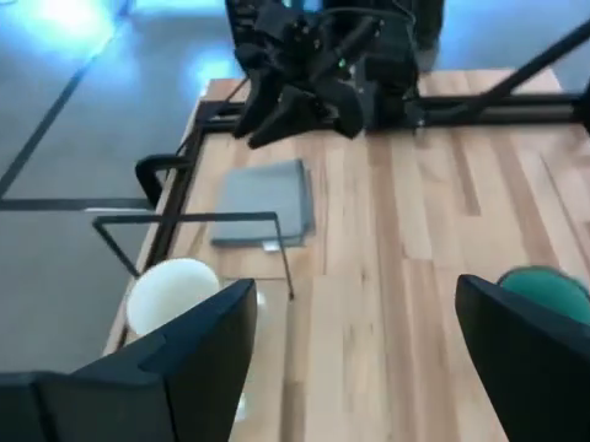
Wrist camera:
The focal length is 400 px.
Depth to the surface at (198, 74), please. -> 2703 mm
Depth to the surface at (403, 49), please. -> 633 mm
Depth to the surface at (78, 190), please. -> 2085 mm
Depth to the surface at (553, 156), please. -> 677 mm
